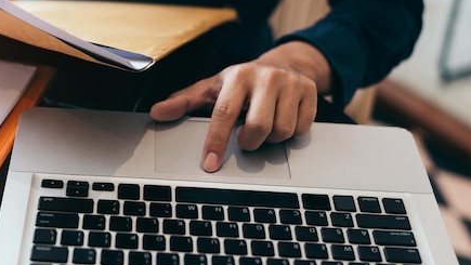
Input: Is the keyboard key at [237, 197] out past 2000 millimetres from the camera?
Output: nope
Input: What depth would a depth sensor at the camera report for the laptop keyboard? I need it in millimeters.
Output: 676 millimetres.
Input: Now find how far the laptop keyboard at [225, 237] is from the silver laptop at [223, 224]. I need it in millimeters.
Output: Estimated: 12 millimetres.
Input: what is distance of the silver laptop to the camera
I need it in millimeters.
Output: I'd say 684 millimetres.
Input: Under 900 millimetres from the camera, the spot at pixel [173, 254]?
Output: yep
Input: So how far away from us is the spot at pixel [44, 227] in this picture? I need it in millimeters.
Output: 672 millimetres or so.
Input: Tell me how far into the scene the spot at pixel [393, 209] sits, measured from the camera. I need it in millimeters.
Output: The camera is 709 millimetres from the spot at pixel [393, 209].
